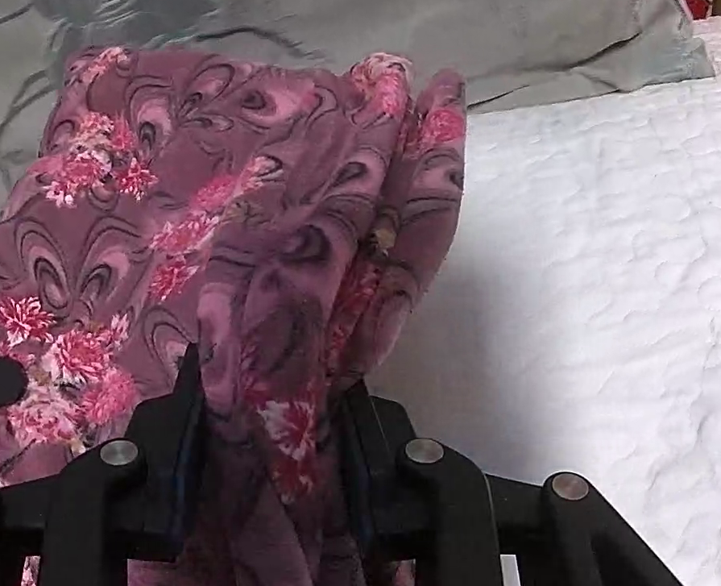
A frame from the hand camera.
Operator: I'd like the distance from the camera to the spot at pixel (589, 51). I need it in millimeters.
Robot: approximately 237 mm
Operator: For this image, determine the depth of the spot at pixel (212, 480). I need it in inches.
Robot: approximately 3.6 in
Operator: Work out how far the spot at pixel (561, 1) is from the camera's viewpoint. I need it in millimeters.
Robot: approximately 216 mm
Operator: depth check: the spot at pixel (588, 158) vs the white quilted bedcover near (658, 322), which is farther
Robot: the spot at pixel (588, 158)
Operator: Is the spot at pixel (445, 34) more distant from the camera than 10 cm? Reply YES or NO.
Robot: YES
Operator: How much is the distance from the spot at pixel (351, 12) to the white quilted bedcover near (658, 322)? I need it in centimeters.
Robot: approximately 21.4 cm
